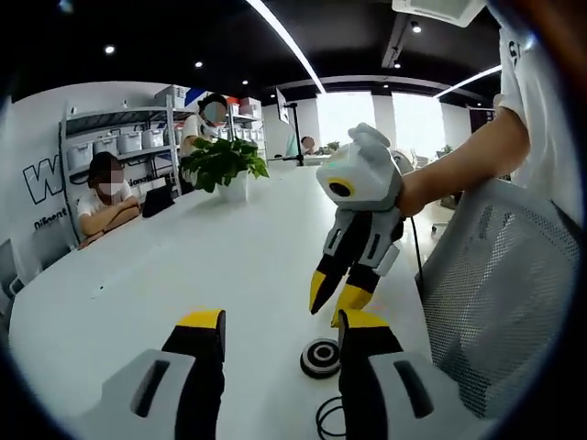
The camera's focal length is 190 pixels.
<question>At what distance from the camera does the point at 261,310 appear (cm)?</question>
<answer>About 24 cm from the camera.</answer>
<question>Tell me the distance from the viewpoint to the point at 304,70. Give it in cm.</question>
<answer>Around 370 cm.</answer>
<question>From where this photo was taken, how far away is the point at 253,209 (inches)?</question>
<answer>It's 27 in away.</answer>
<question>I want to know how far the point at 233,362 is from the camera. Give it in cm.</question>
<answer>Close to 17 cm.</answer>
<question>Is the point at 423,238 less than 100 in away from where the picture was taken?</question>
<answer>Yes</answer>
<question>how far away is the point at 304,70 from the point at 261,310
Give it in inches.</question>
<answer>I'd say 205 in.</answer>
